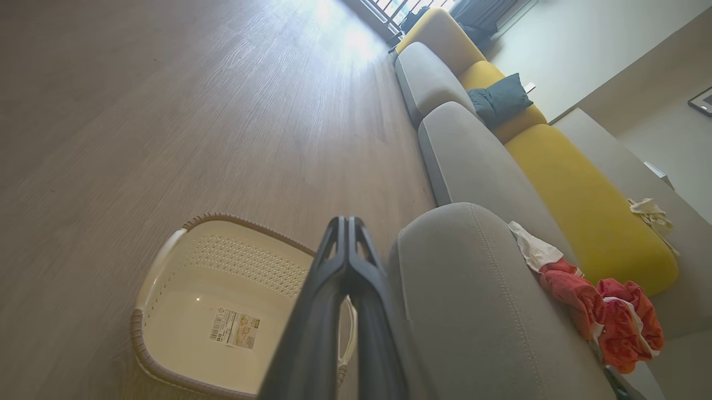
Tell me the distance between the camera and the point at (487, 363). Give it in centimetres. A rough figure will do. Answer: around 45 centimetres
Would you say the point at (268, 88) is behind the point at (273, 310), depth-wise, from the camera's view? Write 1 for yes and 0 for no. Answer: 1
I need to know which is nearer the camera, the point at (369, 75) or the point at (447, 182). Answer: the point at (447, 182)
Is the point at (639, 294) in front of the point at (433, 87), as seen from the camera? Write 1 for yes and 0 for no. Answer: 1
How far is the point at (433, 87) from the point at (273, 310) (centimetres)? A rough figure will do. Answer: around 174 centimetres
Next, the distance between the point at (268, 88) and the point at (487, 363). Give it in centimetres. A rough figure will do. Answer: around 102 centimetres
